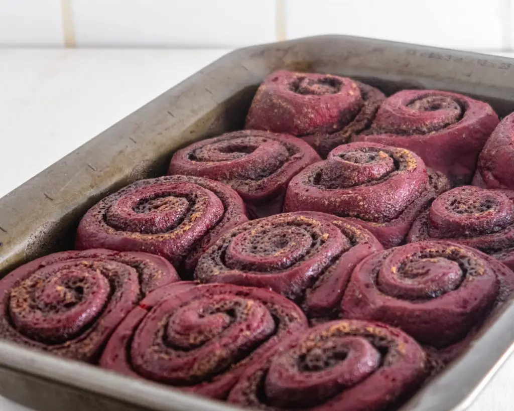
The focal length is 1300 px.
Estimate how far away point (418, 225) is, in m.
0.598
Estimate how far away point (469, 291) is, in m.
0.518
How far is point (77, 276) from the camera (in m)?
0.556
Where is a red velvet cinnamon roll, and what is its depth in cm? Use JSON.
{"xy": [201, 336], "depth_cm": 50.4}
